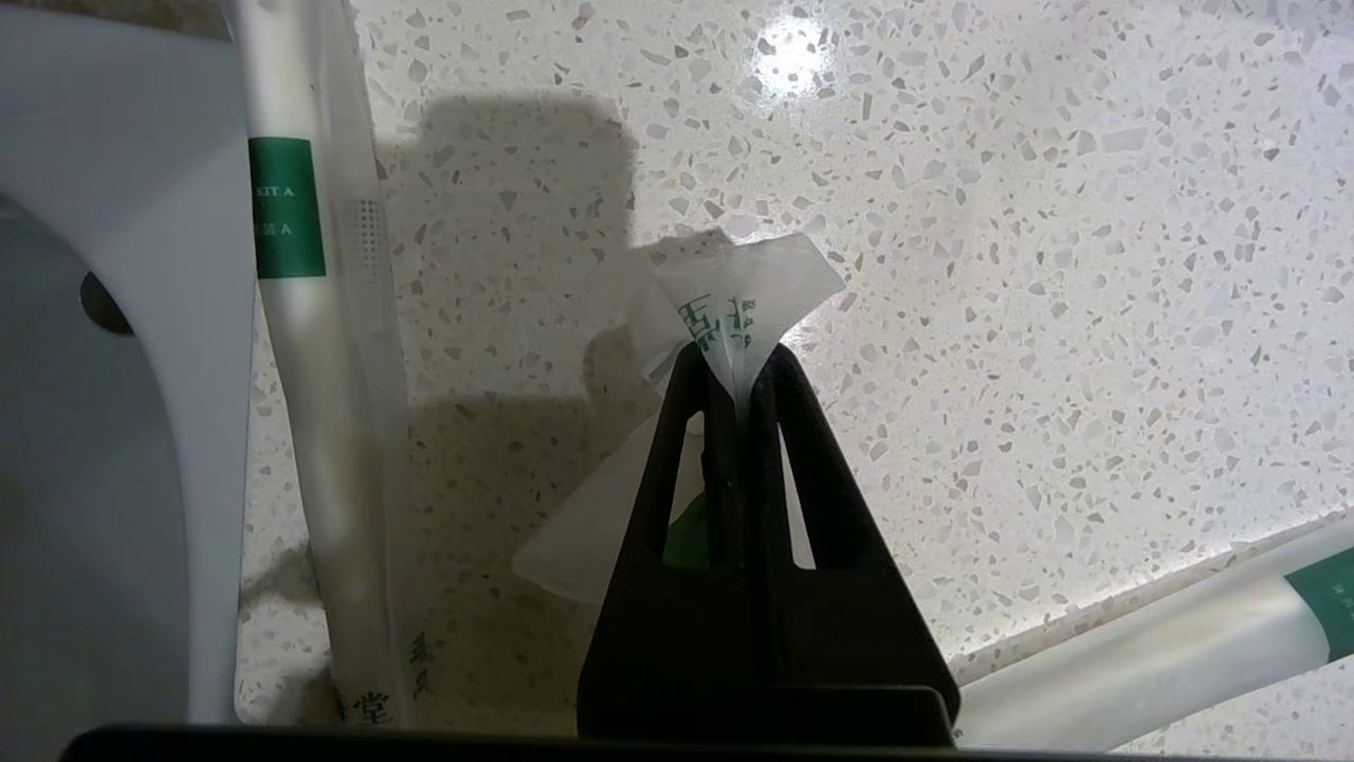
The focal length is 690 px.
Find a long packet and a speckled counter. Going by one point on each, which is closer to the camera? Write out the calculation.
Long packet: pixel (317, 423), depth ≈ 15.2 cm
Speckled counter: pixel (1057, 316), depth ≈ 18.0 cm
Compare the depths: 15.2 < 18.0
Closer to the camera: long packet
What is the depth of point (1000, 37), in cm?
16.7
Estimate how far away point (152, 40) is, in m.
0.36
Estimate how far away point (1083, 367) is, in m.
0.18
